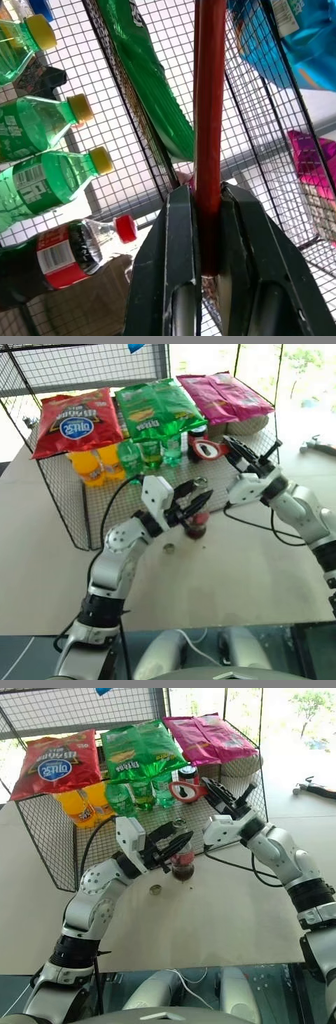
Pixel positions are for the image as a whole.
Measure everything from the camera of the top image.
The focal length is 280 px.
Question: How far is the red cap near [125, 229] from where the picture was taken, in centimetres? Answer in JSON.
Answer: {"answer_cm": 28.2}

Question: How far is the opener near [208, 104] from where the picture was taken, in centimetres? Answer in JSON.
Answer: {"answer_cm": 7.6}

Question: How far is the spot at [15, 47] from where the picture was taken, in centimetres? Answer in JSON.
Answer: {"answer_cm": 25.4}

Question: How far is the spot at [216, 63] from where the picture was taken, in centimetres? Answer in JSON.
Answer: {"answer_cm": 7.4}

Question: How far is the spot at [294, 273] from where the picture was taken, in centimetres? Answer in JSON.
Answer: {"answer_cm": 6.1}

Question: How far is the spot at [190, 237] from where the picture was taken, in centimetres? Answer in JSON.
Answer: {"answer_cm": 6.7}

